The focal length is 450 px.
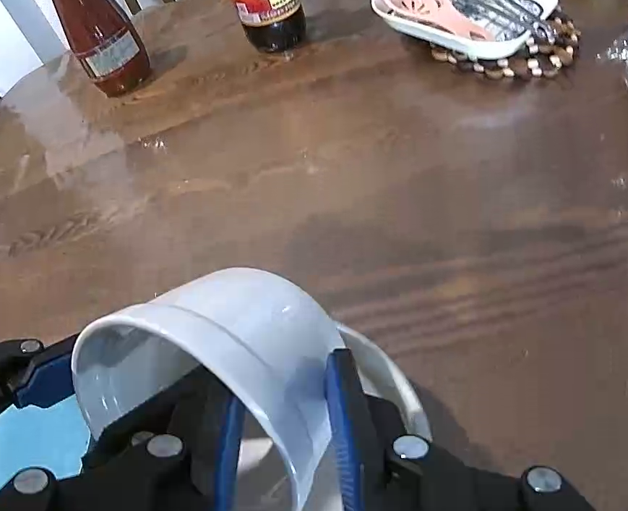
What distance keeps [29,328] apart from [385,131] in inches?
12.48

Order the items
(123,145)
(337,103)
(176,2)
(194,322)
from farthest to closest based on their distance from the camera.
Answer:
1. (176,2)
2. (123,145)
3. (337,103)
4. (194,322)

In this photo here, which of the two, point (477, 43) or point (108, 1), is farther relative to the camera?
point (108, 1)

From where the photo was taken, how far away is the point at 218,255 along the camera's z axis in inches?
11.51

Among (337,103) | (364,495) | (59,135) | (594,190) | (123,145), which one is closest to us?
(364,495)

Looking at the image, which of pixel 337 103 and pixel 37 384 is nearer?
pixel 37 384

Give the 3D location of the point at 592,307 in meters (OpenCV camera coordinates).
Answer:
(0.160, 0.030, 0.217)

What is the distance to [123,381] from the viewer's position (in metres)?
0.136

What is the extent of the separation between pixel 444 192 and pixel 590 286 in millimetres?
112

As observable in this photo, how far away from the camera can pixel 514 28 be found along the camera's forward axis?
0.309 meters

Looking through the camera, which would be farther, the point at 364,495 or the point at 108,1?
the point at 108,1

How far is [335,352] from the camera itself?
0.125 meters

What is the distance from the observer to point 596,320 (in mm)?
212

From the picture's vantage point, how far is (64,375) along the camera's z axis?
0.406 ft

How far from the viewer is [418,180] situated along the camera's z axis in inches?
11.40

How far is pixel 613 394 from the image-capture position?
18.8 cm

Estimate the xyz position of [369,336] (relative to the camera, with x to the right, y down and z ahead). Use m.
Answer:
(0.031, 0.044, 0.240)

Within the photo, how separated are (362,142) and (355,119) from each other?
2.8 cm

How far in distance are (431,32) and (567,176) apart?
150 millimetres

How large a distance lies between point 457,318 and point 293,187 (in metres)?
0.146

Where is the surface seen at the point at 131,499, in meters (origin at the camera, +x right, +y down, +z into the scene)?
(-0.031, 0.042, 0.064)

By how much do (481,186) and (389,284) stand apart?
0.094 m

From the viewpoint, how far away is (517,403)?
0.661 feet
